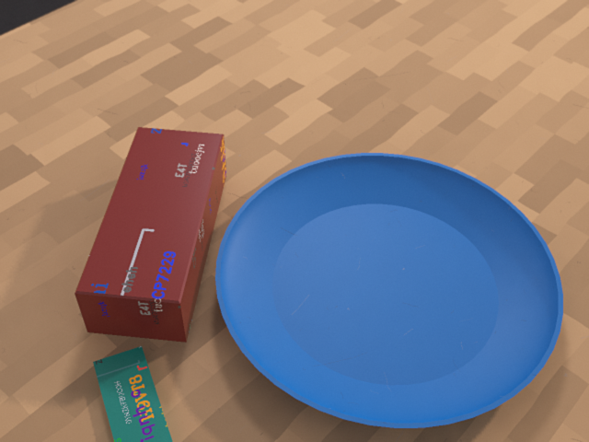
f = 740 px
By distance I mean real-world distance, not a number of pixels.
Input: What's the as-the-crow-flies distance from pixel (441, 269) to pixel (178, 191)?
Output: 126 mm
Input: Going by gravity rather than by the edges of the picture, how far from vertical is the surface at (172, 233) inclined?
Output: 90°
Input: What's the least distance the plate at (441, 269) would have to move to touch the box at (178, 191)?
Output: 8 mm
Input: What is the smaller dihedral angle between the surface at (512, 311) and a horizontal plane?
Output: 21°
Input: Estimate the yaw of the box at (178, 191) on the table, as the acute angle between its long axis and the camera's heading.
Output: 5°
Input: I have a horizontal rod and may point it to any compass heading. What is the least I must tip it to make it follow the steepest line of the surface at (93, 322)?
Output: 90°
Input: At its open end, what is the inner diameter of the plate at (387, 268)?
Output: 147 mm
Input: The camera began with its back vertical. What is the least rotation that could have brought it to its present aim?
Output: 48°
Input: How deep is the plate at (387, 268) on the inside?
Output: 12 mm
